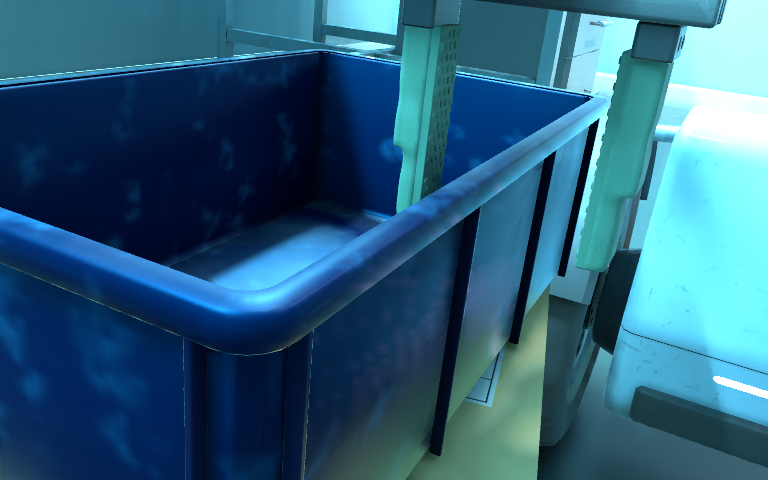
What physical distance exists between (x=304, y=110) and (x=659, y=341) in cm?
34.3

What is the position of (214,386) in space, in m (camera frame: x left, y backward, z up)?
(0.033, -0.132, -0.029)

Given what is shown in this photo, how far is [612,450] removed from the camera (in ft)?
2.43

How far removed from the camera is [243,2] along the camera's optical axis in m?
2.48

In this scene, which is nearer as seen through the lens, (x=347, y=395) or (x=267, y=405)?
(x=267, y=405)

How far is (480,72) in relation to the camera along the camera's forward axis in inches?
74.42

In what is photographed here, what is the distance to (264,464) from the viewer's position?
5.52 inches

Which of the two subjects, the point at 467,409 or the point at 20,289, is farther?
the point at 467,409

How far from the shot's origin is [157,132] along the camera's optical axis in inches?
13.44

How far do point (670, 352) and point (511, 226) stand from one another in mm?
345

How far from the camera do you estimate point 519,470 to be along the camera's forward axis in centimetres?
25.0

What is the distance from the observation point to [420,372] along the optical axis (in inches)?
8.59

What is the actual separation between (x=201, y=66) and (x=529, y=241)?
194 mm

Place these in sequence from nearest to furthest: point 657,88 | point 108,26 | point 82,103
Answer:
point 657,88 < point 82,103 < point 108,26

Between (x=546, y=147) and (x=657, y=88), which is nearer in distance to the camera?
(x=657, y=88)

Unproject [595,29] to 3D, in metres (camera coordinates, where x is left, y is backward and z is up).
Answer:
(-0.646, -2.063, 0.643)

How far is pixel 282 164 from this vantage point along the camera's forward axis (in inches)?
17.68

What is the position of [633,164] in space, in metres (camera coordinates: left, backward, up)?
(-0.081, -0.219, 0.024)

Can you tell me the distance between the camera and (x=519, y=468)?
0.824ft

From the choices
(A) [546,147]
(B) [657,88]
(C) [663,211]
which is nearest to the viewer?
(B) [657,88]

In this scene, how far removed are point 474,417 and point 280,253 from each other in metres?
0.17

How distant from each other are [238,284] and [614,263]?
43.9 cm

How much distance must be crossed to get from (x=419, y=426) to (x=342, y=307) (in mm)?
109
